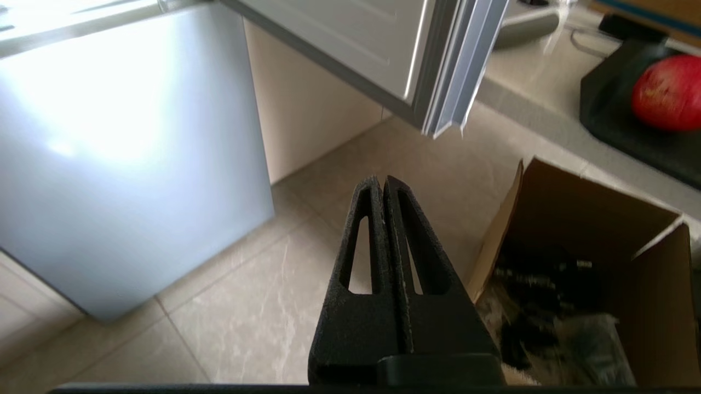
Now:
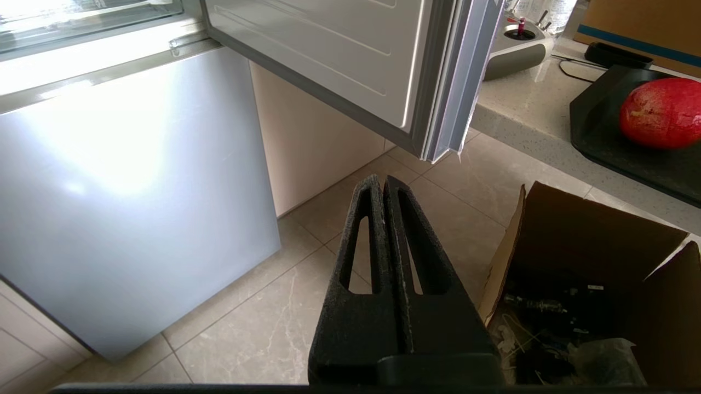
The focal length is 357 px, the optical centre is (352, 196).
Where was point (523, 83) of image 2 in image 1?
[532, 55]
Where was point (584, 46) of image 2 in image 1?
[599, 15]
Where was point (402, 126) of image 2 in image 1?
[404, 96]
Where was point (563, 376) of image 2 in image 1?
[546, 347]
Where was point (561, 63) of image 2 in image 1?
[573, 34]
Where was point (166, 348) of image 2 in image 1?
[159, 311]
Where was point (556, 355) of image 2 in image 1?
[541, 328]
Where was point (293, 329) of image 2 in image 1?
[285, 296]
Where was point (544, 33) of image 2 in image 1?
[558, 1]
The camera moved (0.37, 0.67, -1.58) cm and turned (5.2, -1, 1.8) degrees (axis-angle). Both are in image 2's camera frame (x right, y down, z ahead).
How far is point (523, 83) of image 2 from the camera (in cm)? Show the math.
Match in image 1: (532, 55)
Lens distortion: small
With the camera's turn undone = (532, 55) rotated by (-5.2, 1, -1.8) degrees = (530, 85)
Shift in x = 530 - 523 = 7 px, too small to triangulate
Estimated depth ≈ 56.0 cm
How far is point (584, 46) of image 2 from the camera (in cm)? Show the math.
Match in image 1: (599, 15)
Lens distortion: small
With the camera's turn undone = (599, 15) rotated by (-5.2, 1, -1.8) degrees = (593, 45)
Shift in x = 593 - 584 = 9 px, too small to triangulate
Estimated depth ≈ 69.6 cm
